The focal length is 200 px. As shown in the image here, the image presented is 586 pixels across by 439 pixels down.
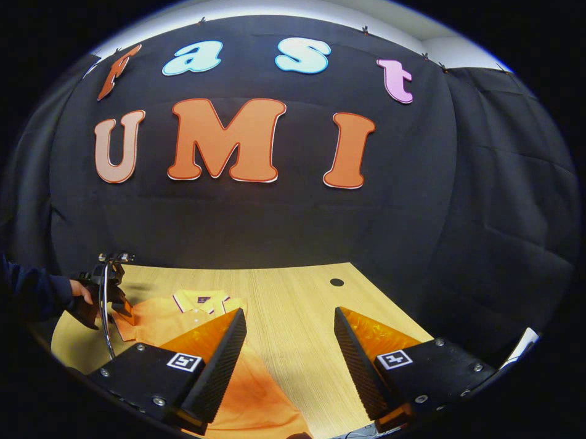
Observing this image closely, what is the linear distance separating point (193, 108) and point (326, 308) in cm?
78.7

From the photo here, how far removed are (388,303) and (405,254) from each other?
11.08 inches

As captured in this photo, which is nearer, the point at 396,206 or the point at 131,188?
the point at 131,188

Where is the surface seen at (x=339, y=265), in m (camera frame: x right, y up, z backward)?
(0.201, -0.222, -0.822)

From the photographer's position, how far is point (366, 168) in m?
0.671

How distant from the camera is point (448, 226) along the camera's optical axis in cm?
58.8

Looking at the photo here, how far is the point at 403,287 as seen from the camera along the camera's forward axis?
728mm

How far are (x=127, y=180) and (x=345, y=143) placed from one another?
76.0 cm

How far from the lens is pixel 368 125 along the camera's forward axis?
1.981 ft

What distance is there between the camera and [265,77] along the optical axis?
470 mm

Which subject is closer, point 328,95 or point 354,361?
point 354,361

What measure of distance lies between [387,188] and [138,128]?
0.944 m

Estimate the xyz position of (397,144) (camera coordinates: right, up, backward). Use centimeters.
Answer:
(41.3, 33.8, -65.7)

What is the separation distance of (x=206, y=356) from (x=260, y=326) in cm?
41.1

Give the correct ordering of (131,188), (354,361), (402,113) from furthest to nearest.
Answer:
1. (402,113)
2. (131,188)
3. (354,361)

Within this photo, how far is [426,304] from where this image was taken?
2.115 ft

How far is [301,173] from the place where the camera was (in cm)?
62.7

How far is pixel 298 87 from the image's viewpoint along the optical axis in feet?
1.658

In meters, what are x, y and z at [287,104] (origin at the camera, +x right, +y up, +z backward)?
(-0.013, 0.406, -0.522)

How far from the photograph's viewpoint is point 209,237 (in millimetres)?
640

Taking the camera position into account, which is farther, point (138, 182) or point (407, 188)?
point (407, 188)

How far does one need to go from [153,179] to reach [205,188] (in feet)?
0.616

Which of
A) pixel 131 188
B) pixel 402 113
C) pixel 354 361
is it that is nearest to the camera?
pixel 354 361
